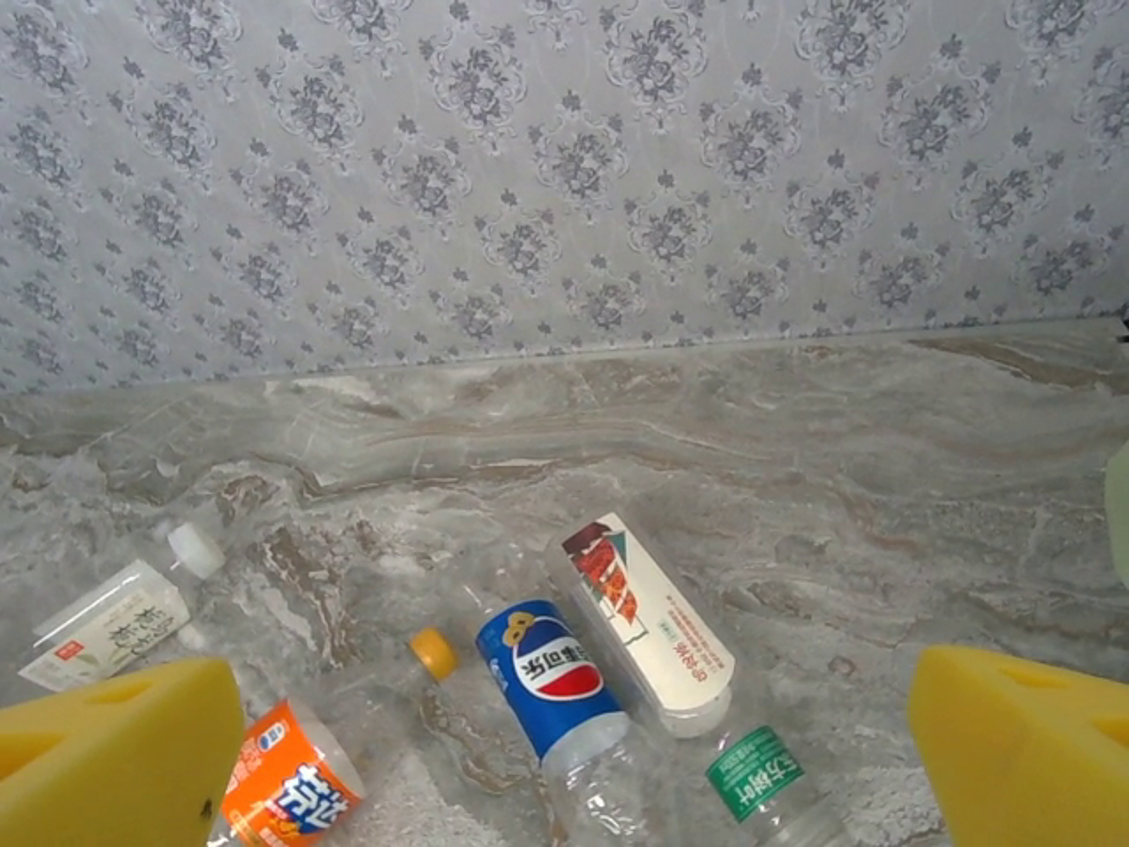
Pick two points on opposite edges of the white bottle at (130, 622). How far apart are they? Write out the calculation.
Real size: about 5.6 cm
Endpoints: (97, 585), (152, 647)
Size in the image = sqrt((152 - 97)^2 + (647 - 585)^2) = 83 px
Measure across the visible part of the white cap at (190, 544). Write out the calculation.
Real size: about 3.9 cm
Endpoints: (175, 529), (216, 570)
Size in the image = sqrt((216 - 175)^2 + (570 - 529)^2) = 58 px
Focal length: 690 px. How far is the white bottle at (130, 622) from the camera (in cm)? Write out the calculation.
Distance = focal length * real size / size in the image = 690 * 5.6 / 83 = 46.6 cm
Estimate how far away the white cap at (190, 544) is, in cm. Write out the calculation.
Distance = focal length * real size / size in the image = 690 * 3.9 / 58 = 46.4 cm
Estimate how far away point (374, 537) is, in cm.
51.1
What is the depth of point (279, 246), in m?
0.564
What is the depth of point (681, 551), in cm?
45.8
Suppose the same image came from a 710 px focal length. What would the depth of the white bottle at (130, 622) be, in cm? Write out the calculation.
Distance = focal length * real size / size in the image = 710 * 5.6 / 83 = 47.9 cm
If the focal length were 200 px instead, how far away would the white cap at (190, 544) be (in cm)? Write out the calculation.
Distance = focal length * real size / size in the image = 200 * 3.9 / 58 = 13.4 cm
